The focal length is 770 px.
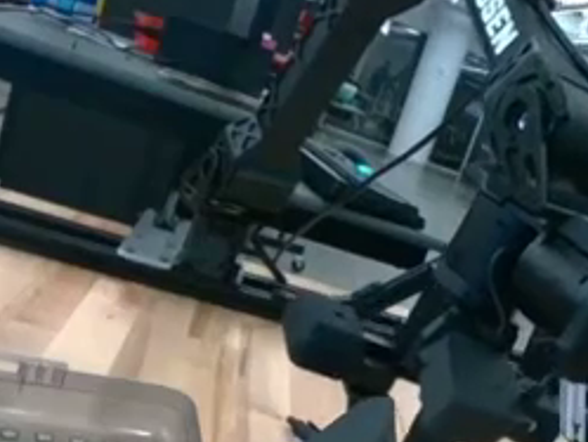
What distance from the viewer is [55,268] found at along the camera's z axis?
2.436 feet

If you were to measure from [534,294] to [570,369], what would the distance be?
0.147 ft

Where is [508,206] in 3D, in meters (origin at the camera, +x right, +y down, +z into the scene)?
(0.115, -0.008, 0.400)

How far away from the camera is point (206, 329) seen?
0.71 meters

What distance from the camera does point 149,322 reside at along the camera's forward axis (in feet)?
2.27

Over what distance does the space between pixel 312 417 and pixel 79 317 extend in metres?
0.20

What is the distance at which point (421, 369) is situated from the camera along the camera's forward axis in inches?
16.74

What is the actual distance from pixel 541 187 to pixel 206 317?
429mm

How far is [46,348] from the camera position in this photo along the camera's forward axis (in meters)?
0.59

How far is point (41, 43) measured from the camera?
97.0cm

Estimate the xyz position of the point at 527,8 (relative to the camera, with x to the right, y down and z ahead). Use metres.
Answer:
(0.130, -0.119, 0.422)

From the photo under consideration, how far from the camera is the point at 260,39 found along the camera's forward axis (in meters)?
1.10

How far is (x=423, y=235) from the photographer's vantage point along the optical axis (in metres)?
1.16

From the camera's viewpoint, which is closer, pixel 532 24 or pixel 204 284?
pixel 532 24

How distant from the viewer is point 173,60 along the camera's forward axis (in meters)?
1.19

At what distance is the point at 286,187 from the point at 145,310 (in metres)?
0.17

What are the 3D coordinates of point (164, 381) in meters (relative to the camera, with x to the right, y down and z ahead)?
(-0.093, 0.120, 0.587)

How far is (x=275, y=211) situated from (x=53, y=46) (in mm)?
388

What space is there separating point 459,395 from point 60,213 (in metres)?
0.57
